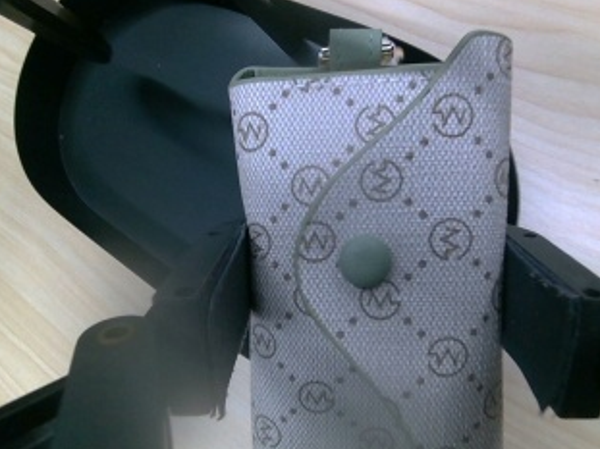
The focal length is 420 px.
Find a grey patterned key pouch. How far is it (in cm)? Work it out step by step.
Position in the image: (373, 143)
Opposite edges: (251, 243), (502, 243)
Apparent size = 502 - 251 = 251 px
Real size: about 5.2 cm
Depth = focal length * real size / apparent size = 420 * 5.2 / 251 = 8.7 cm
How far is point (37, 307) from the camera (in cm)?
26.3
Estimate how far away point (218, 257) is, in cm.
8.1
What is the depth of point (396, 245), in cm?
8.3
